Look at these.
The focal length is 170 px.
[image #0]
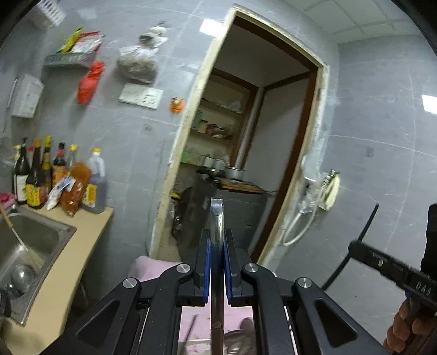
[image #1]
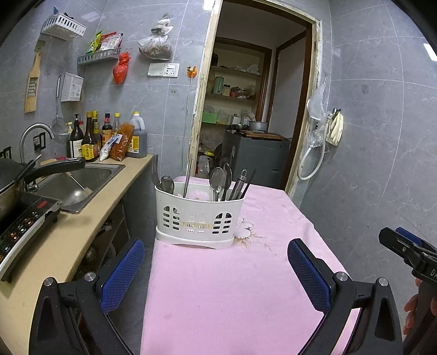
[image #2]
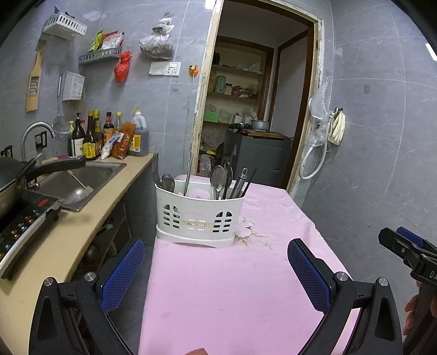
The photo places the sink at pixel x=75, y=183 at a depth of 60.8 centimeters.
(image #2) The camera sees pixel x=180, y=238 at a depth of 35.4 centimeters.
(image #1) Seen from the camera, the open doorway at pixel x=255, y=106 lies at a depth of 214.1 centimeters.
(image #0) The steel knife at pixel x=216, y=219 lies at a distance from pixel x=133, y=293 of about 6.8 centimeters.
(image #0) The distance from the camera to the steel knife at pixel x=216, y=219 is 11.0 centimeters.
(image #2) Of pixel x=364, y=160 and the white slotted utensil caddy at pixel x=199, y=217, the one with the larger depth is pixel x=364, y=160.
